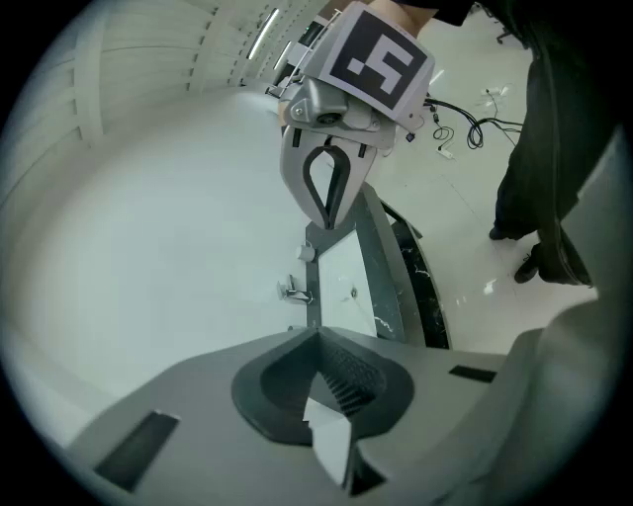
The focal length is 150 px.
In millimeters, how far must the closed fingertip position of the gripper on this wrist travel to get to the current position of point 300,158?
144

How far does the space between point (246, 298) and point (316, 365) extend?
30.74 inches

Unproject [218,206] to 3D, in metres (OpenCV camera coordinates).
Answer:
(-0.687, -0.319, 0.894)

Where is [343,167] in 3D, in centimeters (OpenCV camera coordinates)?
(2.7, -8.9, 14.2)

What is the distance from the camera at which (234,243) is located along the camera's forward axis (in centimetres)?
85.5

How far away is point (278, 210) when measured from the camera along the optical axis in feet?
3.941

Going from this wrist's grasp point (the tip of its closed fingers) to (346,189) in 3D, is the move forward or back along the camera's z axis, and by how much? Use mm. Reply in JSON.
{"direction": "forward", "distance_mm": 41}

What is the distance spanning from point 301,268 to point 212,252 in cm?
58.9

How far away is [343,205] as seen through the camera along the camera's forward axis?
16.2cm

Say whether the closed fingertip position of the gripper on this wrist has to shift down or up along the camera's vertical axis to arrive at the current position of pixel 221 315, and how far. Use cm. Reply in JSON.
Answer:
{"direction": "down", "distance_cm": 26.4}

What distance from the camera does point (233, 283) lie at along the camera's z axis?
750mm

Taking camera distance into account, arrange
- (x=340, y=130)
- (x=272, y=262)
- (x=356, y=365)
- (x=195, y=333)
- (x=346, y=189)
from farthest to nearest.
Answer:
(x=272, y=262) → (x=195, y=333) → (x=346, y=189) → (x=340, y=130) → (x=356, y=365)

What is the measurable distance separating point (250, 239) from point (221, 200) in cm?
38.3

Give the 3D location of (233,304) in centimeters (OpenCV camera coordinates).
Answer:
(-44.0, 27.7, 69.8)

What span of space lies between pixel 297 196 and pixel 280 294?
804 millimetres

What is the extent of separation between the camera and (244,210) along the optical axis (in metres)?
1.011

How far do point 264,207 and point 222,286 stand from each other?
27.54 inches

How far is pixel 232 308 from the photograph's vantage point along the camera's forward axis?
68.7 centimetres

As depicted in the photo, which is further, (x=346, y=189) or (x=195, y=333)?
(x=195, y=333)

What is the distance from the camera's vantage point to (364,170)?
142 millimetres

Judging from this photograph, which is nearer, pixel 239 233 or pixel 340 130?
pixel 340 130

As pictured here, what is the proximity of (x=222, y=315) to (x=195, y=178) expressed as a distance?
100.2 centimetres

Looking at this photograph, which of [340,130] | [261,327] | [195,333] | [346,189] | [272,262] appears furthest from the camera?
[272,262]

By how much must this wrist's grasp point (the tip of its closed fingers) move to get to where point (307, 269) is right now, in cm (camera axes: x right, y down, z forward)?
(-8.6, 7.2, 97.3)

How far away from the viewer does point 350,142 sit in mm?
126

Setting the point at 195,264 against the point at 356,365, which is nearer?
the point at 356,365

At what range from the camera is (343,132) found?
11.6 centimetres
